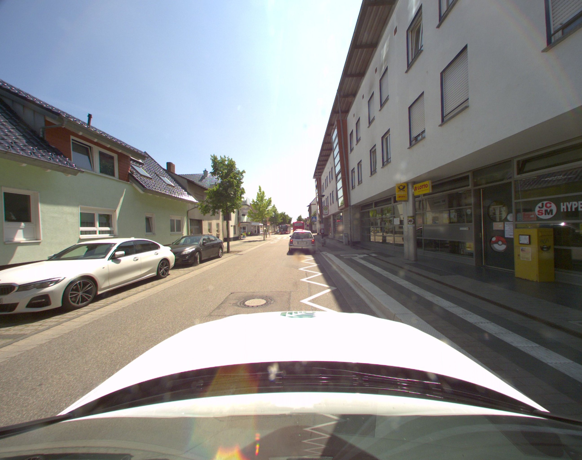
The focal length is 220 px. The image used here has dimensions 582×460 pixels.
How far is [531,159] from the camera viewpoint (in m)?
5.41

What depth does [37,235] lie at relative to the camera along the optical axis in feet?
26.3

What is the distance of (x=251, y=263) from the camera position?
1013 cm

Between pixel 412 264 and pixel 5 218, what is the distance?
13.5 metres

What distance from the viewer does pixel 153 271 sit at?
280 inches

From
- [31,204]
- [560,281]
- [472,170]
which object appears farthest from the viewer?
[31,204]

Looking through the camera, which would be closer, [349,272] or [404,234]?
[349,272]

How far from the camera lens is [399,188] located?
849cm

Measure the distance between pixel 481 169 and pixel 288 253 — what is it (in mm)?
9730

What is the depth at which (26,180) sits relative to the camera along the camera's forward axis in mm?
7642

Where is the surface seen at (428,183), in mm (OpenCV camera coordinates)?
(5500, -1829, 8989)

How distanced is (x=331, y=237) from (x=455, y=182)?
70.8 ft

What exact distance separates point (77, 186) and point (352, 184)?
51.5 feet

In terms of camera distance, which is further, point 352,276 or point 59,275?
point 352,276

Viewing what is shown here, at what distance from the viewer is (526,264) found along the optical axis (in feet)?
16.8

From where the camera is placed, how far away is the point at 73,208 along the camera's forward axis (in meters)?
9.26

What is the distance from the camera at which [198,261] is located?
10.3 m

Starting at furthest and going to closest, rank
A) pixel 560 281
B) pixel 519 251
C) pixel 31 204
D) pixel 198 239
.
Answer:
pixel 198 239
pixel 31 204
pixel 519 251
pixel 560 281

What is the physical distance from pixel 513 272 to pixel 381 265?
3.25 m

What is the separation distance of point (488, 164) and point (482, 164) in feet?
0.86

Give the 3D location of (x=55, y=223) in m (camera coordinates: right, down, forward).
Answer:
(-9.36, -0.20, 8.50)

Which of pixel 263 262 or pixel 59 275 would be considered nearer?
pixel 59 275

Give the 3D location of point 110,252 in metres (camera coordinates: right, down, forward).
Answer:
(-4.95, 0.64, 5.83)
